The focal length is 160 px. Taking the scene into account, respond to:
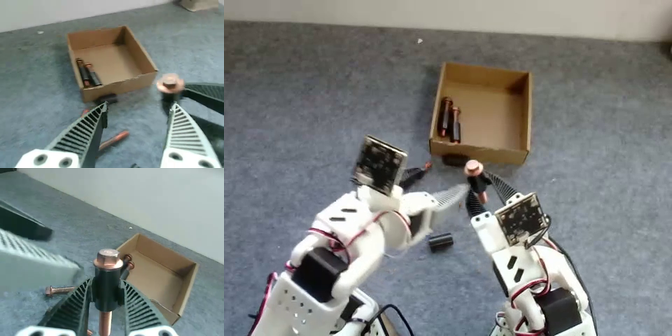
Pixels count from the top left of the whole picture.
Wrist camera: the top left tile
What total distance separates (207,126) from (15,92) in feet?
1.057

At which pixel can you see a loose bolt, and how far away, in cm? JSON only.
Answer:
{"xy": [114, 138], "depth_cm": 26.7}

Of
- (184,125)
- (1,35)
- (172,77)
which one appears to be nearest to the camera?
(184,125)

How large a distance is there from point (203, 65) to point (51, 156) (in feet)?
1.427

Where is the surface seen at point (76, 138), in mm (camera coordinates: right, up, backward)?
(-21, -32, -93)

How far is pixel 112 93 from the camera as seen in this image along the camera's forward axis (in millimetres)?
313

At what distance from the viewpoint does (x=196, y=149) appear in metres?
0.078

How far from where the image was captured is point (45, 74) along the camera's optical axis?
1.122 feet

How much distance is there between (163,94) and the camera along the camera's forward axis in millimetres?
142

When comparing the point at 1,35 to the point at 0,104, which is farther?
the point at 1,35

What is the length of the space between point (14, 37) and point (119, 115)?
1.088ft

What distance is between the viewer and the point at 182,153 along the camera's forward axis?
0.073 metres

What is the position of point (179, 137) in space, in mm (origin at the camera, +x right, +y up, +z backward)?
(36, -29, -86)

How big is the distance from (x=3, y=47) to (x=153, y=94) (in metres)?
0.368

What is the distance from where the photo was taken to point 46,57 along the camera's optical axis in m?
0.373

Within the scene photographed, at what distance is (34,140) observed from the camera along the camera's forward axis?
10.20 inches

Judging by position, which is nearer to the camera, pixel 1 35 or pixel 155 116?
pixel 155 116

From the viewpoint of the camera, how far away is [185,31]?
1.643 feet
